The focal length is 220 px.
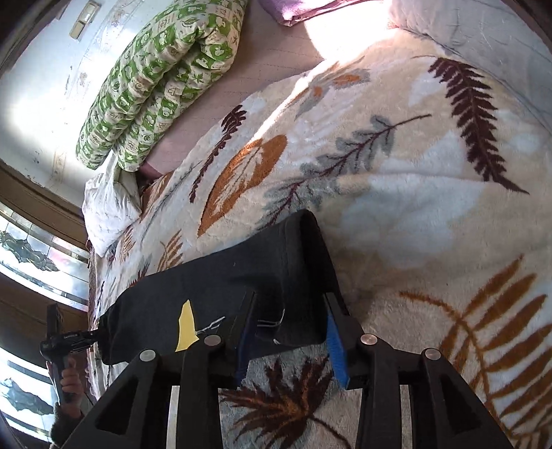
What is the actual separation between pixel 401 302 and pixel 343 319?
4.7 cm

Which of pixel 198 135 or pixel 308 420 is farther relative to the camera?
pixel 198 135

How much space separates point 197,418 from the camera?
3.9 cm

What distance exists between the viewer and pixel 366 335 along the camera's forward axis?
0.074 m

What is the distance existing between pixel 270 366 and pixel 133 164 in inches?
22.36

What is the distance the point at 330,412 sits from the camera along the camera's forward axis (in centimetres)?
9.6

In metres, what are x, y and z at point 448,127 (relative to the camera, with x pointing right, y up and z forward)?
(0.140, 0.084, 0.128)

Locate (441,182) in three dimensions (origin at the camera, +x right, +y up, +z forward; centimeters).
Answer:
(11.2, 3.1, 11.8)

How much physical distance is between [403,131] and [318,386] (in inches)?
8.14

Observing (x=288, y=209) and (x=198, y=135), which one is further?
(x=198, y=135)

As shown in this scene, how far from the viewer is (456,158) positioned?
0.381ft

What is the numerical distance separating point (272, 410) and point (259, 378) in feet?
0.094

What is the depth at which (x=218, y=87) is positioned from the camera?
1.226 feet

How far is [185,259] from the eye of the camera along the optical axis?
283mm

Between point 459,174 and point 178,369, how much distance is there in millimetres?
192

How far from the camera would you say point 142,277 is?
36.9 cm

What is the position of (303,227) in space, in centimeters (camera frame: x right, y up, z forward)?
(1.8, -0.2, 14.6)

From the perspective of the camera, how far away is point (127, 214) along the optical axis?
0.525 m

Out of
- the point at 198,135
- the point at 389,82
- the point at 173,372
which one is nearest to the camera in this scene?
the point at 173,372

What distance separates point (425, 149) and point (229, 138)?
0.327 metres

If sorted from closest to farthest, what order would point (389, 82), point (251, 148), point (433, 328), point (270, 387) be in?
1. point (433, 328)
2. point (270, 387)
3. point (389, 82)
4. point (251, 148)

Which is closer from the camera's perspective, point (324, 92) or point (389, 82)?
point (389, 82)

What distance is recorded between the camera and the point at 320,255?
139mm
